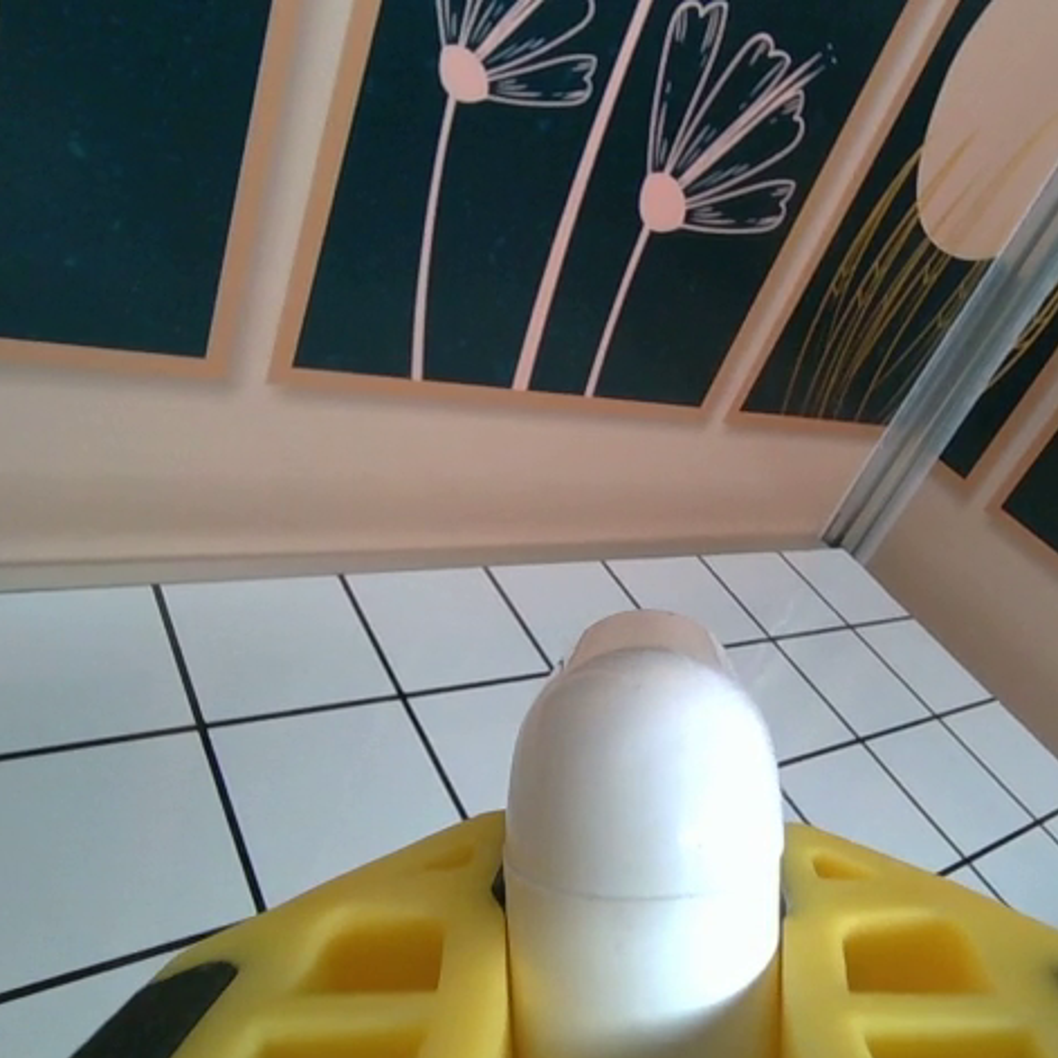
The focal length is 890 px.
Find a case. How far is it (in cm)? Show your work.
Position in the image: (643, 843)
Edges: (504, 844), (782, 844)
Size in pixels = 782 - 504 = 278 px
Actual size ~ 2.2 cm
Depth = focal length * actual size / size in pixels = 890 * 2.2 / 278 = 7.0 cm
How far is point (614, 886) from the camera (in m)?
0.06
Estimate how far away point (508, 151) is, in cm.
45.6
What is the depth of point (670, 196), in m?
0.53
